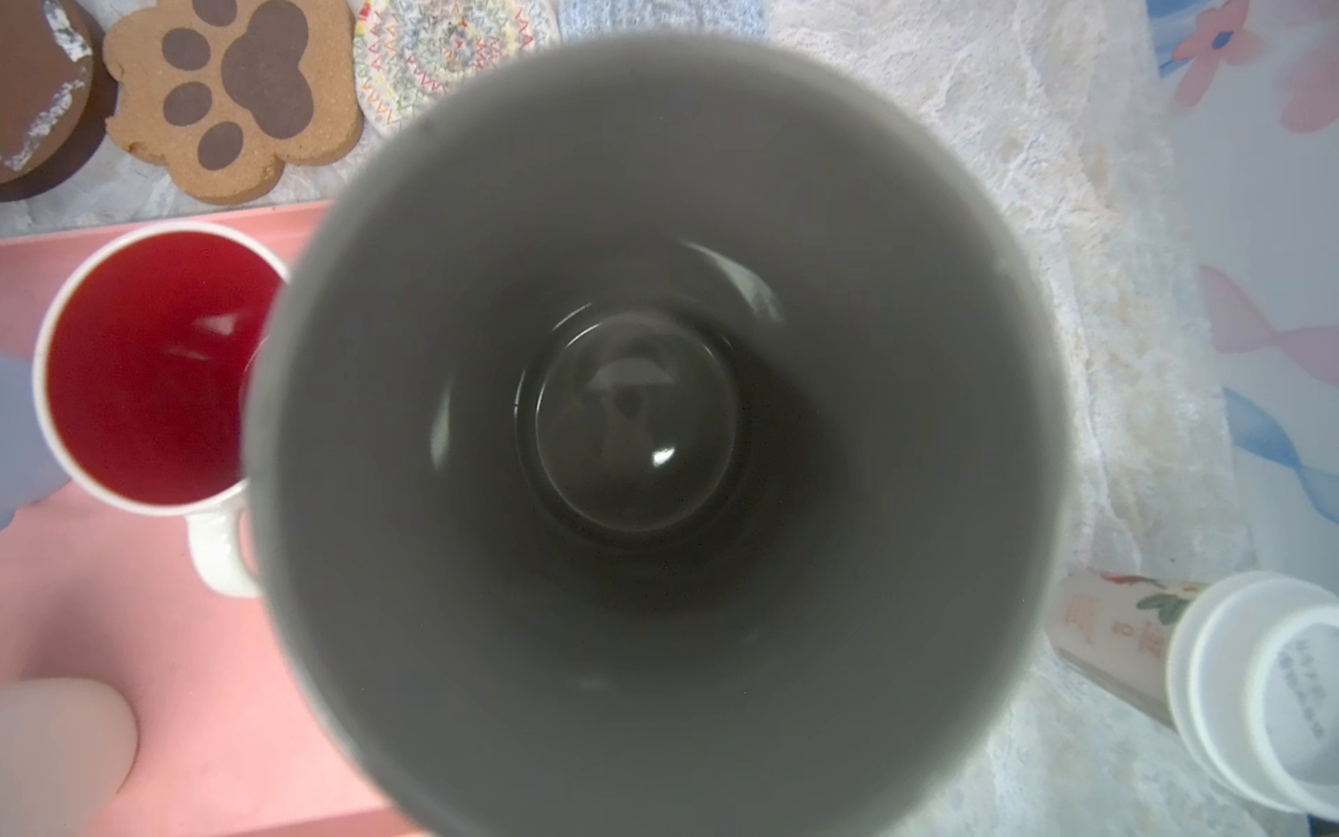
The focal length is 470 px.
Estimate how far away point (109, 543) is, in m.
0.217
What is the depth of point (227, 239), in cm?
15.2
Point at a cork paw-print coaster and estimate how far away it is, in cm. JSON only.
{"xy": [234, 74], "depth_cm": 23.9}
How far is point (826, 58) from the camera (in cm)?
24.9
